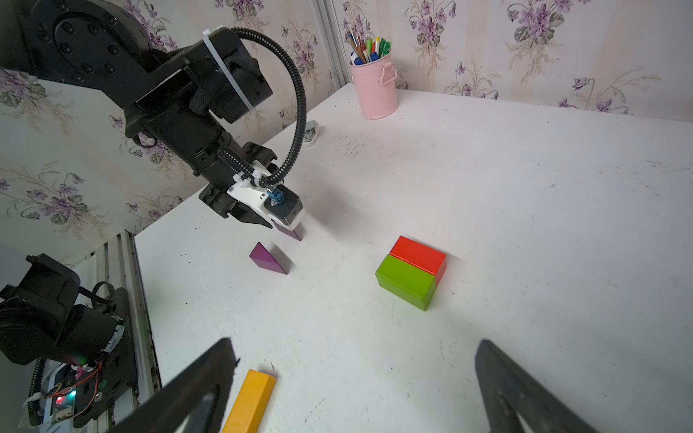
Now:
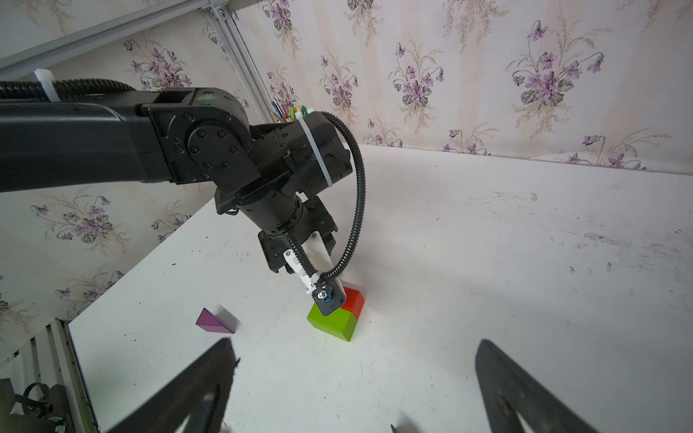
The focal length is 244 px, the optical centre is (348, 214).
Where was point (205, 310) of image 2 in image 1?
[259, 244]
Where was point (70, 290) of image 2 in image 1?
[138, 206]
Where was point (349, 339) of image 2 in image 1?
[425, 308]
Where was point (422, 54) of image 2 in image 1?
out of view
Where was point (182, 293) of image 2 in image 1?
[235, 226]
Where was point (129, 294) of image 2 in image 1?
[186, 219]
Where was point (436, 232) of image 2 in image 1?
[551, 202]
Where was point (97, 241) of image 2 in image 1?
[163, 163]
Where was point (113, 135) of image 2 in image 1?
moved
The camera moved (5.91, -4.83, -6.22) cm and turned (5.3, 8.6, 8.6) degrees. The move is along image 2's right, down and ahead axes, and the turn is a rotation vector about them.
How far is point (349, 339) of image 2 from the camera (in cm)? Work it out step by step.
Match in image 1: (425, 308)
Lens distortion: small, but non-square pixels can throw off triangulation
Estimated depth: about 33.3 cm
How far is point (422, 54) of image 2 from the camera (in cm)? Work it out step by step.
Match in image 1: out of view, so can't triangulate
Estimated depth: about 49.5 cm
